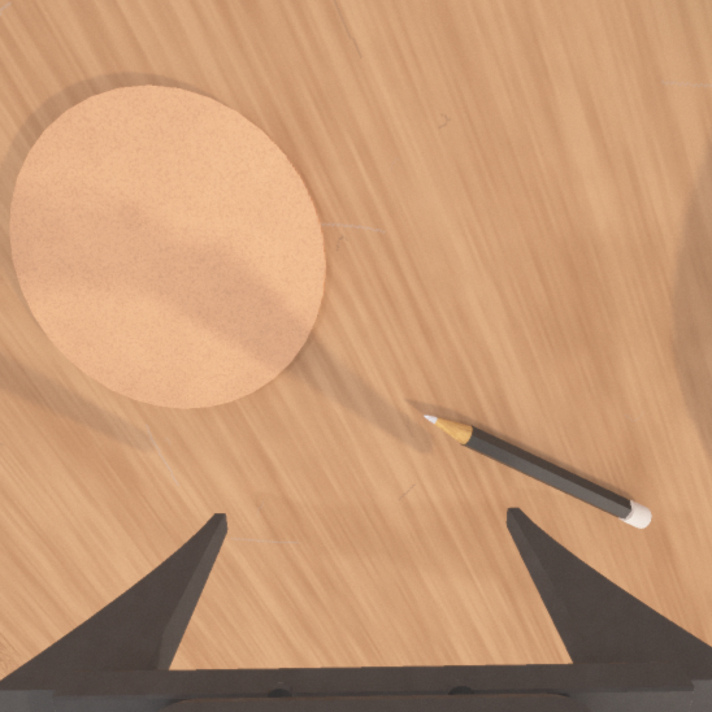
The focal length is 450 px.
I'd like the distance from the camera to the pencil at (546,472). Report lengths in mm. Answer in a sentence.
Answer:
The camera's distance to the pencil at (546,472) comes out to 160 mm.
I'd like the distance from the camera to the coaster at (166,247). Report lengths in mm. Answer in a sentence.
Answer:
The camera's distance to the coaster at (166,247) comes out to 145 mm.
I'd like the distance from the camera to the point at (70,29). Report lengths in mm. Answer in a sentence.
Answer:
The camera's distance to the point at (70,29) comes out to 131 mm.
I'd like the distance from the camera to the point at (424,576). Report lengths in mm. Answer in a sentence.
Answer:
The camera's distance to the point at (424,576) comes out to 184 mm.
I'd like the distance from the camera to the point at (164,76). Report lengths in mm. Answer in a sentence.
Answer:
The camera's distance to the point at (164,76) comes out to 134 mm.
